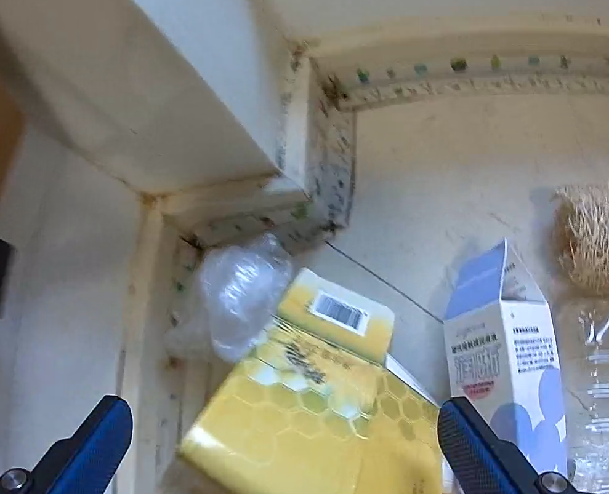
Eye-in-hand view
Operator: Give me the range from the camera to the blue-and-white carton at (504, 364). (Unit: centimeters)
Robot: 12.2 centimeters
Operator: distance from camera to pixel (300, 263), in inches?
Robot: 8.1 inches
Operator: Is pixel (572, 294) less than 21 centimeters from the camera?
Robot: yes
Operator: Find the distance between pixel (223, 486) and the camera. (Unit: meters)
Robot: 0.080 meters
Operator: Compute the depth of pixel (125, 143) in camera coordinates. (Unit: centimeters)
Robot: 15.1 centimeters
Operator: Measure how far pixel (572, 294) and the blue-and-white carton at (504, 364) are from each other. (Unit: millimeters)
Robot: 67 millimeters
